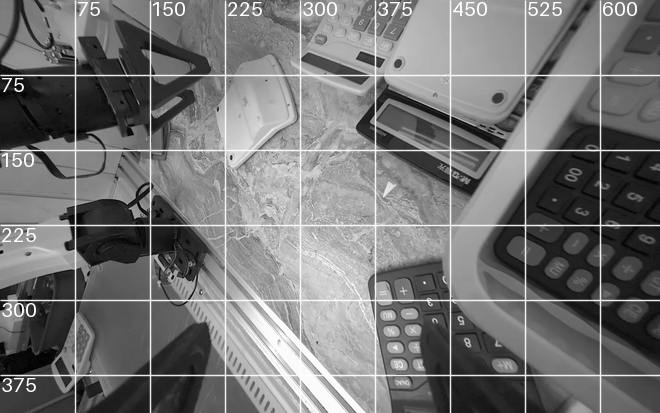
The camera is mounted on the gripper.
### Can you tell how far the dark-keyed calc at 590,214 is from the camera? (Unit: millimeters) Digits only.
168

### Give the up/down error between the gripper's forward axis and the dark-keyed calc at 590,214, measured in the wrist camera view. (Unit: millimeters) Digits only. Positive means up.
6

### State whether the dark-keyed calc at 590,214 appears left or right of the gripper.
right

